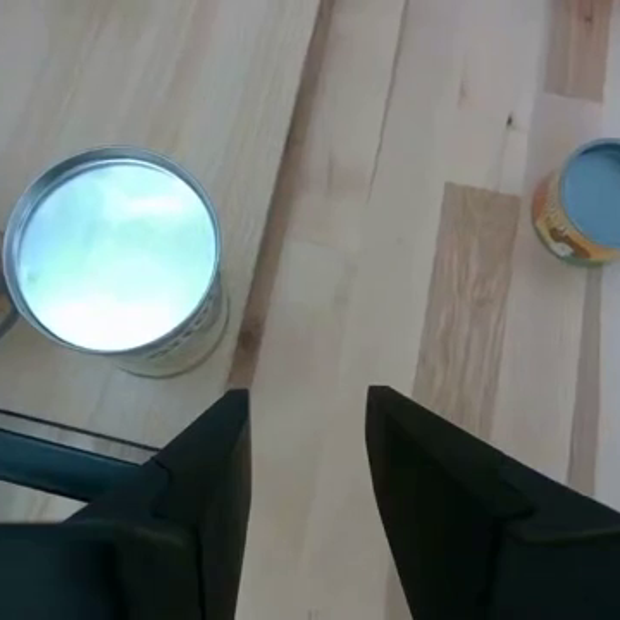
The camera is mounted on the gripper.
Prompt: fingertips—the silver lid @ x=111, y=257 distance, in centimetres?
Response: The fingertips are 9.5 centimetres from the silver lid @ x=111, y=257.

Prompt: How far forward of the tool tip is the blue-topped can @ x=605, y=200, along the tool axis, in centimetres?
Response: Roughly 21.4 centimetres ahead of the tips.

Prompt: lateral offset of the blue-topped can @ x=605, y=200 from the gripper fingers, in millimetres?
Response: 182 millimetres to the right to line up with the blue-topped can @ x=605, y=200.

